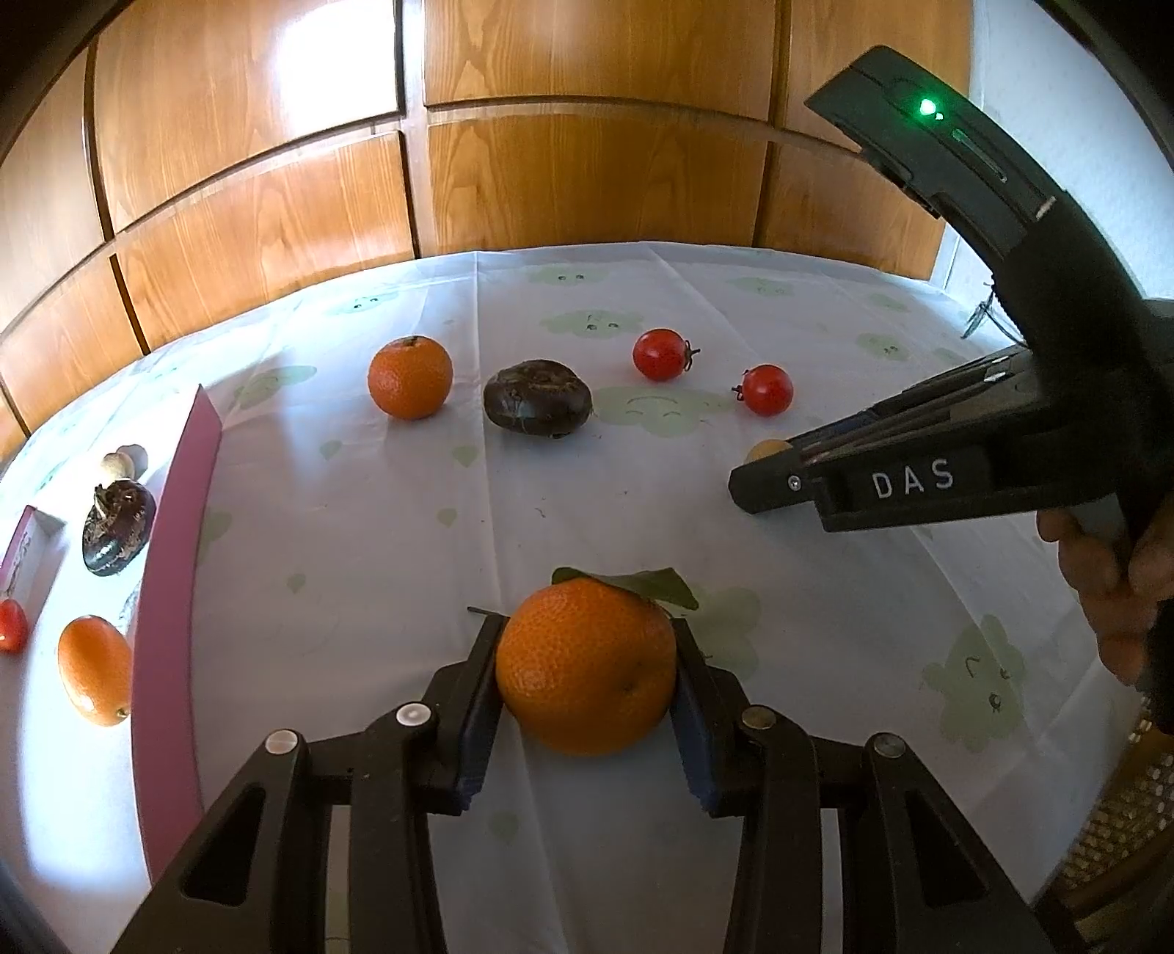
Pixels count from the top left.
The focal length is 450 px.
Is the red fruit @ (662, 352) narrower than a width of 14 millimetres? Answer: no
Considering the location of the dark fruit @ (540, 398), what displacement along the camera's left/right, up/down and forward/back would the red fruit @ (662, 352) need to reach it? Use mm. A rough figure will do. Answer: 55 left, 36 down, 43 back
